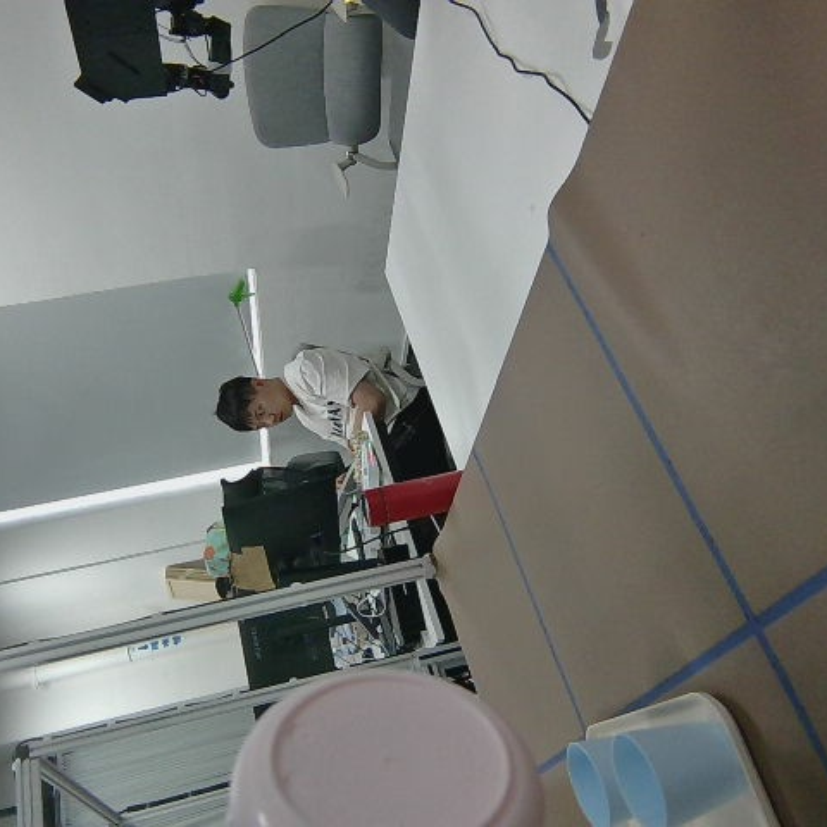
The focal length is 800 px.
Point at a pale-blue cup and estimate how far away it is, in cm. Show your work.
Pixel: (679, 771)
Edges: (621, 788), (736, 754)
Span in pixels = sqrt((736 - 621)**2 + (788 - 754)**2) = 120 px
True span ~ 9.4 cm
Depth = focal length * true span / span in pixels = 800 * 9.4 / 120 = 62.7 cm
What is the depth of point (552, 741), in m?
1.033
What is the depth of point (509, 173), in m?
1.093
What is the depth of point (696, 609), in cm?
65.5
